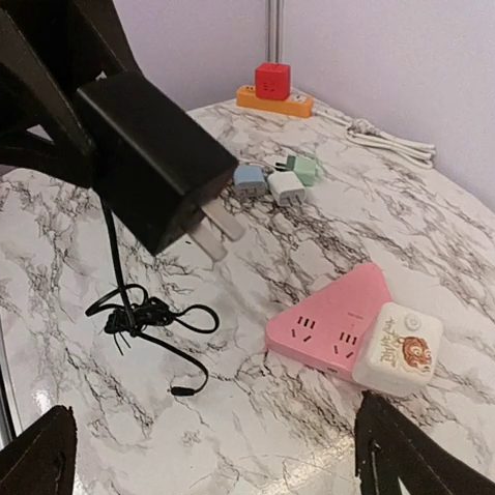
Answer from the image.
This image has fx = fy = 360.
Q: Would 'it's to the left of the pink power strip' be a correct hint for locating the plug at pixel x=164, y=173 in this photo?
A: Yes
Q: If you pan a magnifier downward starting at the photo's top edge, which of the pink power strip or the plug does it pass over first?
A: The plug
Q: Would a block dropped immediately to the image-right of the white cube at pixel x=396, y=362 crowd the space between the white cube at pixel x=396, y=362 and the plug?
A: No
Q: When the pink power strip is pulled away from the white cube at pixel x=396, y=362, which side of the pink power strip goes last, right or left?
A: Right
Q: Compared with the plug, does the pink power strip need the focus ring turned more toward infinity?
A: Yes
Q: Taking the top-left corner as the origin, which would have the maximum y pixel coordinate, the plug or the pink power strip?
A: The pink power strip
